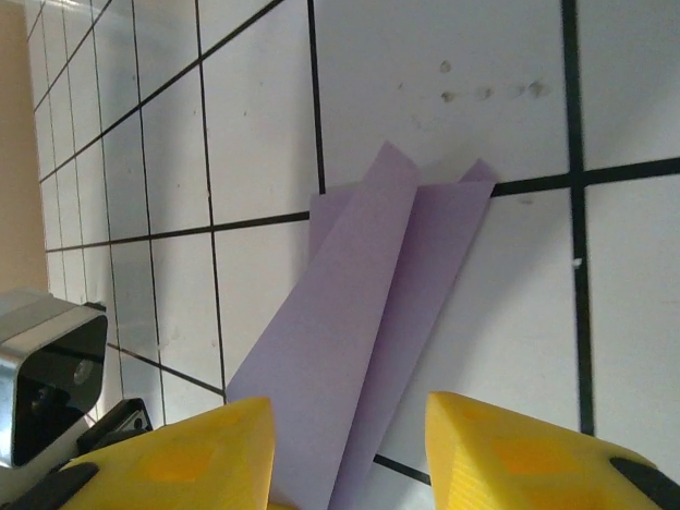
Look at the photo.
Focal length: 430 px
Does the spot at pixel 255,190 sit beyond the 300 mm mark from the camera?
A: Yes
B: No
B
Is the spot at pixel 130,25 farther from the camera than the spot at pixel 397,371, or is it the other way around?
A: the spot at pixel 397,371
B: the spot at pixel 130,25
B
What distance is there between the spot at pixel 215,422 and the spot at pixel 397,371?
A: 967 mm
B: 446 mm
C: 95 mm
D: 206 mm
C
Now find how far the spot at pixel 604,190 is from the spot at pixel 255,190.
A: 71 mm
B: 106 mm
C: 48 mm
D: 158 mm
D
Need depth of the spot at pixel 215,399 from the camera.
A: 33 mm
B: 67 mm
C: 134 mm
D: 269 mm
D
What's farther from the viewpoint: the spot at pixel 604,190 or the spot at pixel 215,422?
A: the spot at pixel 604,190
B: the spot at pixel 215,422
A
